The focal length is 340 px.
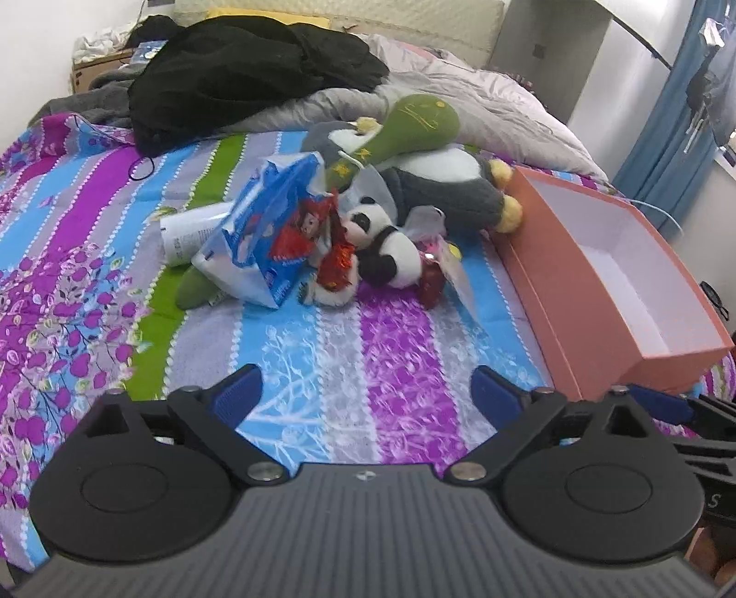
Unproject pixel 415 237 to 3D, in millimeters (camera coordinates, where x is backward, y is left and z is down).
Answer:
(-448, -63, -68)

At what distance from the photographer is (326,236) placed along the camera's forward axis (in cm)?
37.3

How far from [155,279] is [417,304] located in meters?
0.302

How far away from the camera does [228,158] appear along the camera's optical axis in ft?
1.680

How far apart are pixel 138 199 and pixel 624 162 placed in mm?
2801

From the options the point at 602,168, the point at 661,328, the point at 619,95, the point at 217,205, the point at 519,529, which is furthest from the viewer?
the point at 602,168

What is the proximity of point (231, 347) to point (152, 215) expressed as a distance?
241 mm

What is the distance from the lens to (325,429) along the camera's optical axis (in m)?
0.269

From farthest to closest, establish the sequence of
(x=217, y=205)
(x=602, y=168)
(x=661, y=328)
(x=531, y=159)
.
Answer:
1. (x=602, y=168)
2. (x=531, y=159)
3. (x=661, y=328)
4. (x=217, y=205)

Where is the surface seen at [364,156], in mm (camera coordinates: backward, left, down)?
(-400, 4, -162)

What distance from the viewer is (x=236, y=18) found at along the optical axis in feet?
1.657

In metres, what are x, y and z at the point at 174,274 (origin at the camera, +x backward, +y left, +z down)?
(-0.347, 0.219, -0.017)

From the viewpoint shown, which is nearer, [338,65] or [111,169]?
[111,169]

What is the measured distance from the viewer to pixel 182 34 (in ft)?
1.643

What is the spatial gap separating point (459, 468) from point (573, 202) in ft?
1.920

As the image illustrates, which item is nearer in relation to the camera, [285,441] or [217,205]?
[285,441]

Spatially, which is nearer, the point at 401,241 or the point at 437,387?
the point at 437,387

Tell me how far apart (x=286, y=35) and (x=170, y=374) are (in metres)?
0.646

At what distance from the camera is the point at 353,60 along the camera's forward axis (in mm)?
811

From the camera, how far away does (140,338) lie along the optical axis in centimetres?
27.5

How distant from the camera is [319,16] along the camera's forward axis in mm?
1380

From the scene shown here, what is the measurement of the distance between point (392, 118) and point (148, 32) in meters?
1.641

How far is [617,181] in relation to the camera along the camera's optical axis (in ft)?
6.529
